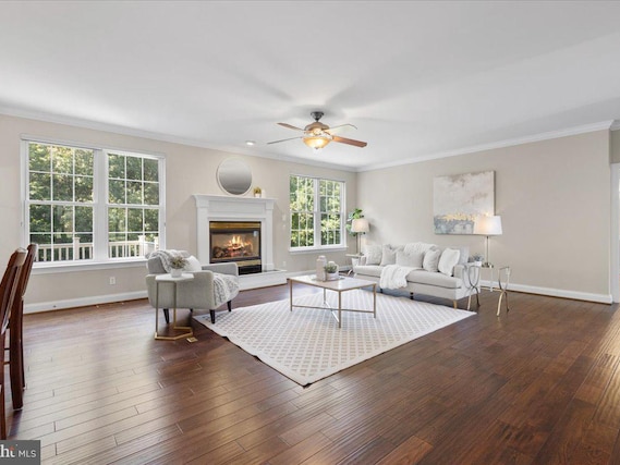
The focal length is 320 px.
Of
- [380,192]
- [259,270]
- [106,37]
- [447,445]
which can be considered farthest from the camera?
[380,192]

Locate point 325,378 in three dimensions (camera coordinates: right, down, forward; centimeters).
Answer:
(12, 113, 251)

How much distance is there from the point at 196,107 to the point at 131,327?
110 inches

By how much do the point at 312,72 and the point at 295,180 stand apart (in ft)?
13.9

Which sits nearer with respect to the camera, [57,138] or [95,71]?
[95,71]

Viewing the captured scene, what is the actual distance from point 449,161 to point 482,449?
5.83 m

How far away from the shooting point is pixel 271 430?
1.87 meters

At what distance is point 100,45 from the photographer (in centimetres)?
275

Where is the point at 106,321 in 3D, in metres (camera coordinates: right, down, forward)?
(-2.49, 1.10, 4.01)

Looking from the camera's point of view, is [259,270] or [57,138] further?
[259,270]

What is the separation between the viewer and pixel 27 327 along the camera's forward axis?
379 cm

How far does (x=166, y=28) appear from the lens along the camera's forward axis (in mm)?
2534

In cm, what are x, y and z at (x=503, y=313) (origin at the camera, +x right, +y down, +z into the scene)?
(260, 108, 431)

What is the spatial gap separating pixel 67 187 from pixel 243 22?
391 cm

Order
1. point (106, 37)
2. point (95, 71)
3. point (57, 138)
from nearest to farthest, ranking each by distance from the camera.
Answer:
point (106, 37), point (95, 71), point (57, 138)

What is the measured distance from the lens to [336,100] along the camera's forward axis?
3.90 metres

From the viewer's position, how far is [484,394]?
2.25m

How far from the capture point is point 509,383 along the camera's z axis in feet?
7.87

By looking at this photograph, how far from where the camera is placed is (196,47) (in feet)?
9.11

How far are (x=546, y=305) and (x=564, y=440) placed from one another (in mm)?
3561

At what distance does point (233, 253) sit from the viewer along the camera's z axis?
20.7 ft

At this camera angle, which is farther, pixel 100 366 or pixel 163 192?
pixel 163 192

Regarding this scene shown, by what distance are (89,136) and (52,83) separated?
4.75 feet
